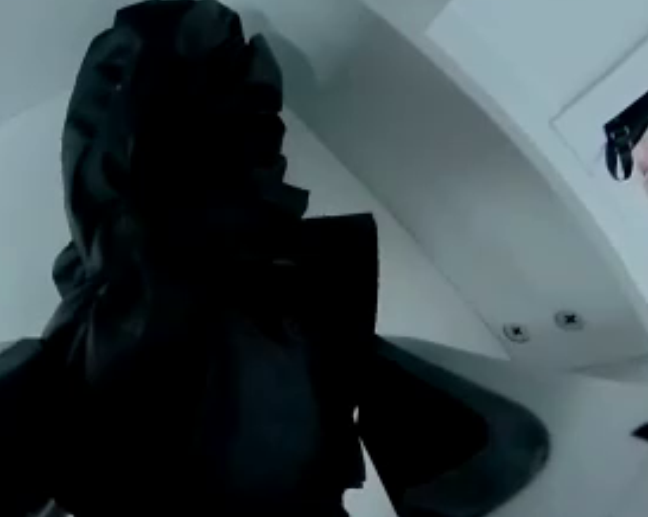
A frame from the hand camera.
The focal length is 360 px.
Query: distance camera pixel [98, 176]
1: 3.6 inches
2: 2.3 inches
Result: 1
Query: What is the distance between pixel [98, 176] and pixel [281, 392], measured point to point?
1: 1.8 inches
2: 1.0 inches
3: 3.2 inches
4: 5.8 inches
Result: 3
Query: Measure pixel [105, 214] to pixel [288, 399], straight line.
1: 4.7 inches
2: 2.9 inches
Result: 2
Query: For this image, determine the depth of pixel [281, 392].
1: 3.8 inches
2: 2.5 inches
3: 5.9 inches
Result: 1
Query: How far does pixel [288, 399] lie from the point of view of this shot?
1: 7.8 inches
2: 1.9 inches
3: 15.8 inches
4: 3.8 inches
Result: 4
